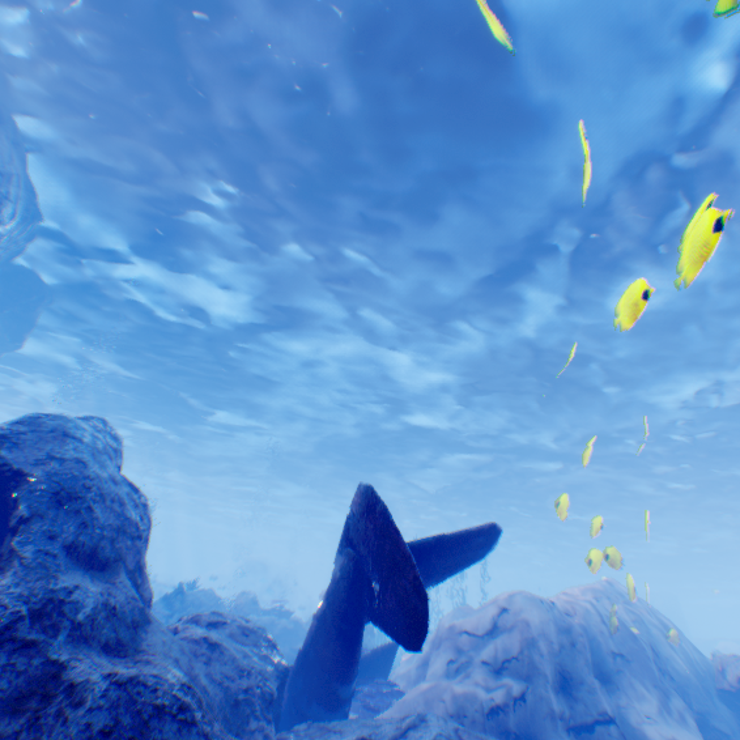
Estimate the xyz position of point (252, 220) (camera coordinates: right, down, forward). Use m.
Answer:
(-3.51, -4.51, 12.81)

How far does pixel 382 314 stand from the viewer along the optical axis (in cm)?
1558

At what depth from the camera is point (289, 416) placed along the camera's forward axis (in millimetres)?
24630

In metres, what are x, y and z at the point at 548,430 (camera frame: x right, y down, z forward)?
(9.26, 3.15, 21.37)

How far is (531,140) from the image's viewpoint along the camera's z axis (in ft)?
31.5

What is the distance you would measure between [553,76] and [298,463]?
92.5ft

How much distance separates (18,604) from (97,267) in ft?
50.5

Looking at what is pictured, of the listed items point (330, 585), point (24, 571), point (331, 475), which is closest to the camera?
point (24, 571)

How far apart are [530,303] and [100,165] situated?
13547 millimetres

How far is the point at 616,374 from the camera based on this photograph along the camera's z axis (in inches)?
649

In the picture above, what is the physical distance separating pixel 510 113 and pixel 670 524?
114ft

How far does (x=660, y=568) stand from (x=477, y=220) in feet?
165

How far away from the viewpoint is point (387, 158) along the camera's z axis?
34.5 ft

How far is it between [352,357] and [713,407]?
50.9ft

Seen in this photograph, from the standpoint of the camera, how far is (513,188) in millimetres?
10649

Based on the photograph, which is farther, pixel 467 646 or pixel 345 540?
pixel 467 646

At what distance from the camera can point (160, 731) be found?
294 centimetres

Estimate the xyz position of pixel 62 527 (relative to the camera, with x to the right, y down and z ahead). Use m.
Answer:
(-3.35, 1.72, 4.61)

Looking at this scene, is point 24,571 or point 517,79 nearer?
point 24,571

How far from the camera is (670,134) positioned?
903 centimetres

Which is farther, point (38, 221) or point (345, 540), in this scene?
point (38, 221)

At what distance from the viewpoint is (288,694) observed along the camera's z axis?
25.2 ft

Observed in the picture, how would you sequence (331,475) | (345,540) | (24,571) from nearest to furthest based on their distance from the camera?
(24,571), (345,540), (331,475)
